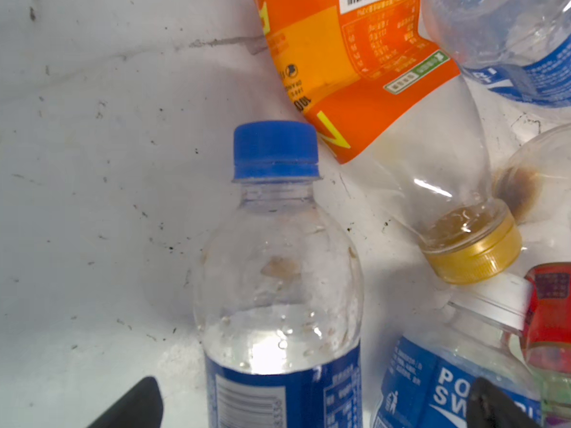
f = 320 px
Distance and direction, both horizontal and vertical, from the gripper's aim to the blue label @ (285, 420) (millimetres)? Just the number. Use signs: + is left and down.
[8, 6]

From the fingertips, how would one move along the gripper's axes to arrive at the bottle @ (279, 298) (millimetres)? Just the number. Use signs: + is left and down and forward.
[11, -21, 16]

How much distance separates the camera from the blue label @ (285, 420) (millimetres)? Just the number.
94

